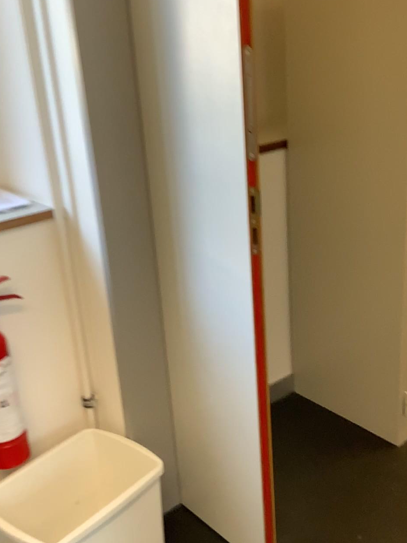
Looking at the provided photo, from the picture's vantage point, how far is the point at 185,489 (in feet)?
7.04

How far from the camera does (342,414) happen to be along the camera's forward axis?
252 cm

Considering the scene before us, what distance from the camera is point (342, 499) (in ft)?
7.01

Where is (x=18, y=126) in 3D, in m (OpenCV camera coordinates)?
(-0.52, -0.41, 1.97)

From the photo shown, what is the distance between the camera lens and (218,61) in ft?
4.81

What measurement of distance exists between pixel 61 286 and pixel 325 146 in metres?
0.95

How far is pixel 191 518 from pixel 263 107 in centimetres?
148

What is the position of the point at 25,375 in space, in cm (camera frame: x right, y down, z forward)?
(-51, 30, 201)

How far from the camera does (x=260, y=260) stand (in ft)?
8.30

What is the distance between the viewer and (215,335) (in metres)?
1.77

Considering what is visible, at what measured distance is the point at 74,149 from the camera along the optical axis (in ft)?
5.87

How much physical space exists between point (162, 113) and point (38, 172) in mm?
467

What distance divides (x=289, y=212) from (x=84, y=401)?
0.97 meters

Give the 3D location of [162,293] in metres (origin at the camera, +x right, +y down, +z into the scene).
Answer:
(-0.11, 0.06, 1.90)

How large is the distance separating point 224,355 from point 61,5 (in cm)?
92

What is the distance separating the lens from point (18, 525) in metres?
1.73

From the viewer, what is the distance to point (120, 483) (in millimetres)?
2008

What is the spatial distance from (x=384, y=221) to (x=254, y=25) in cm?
89
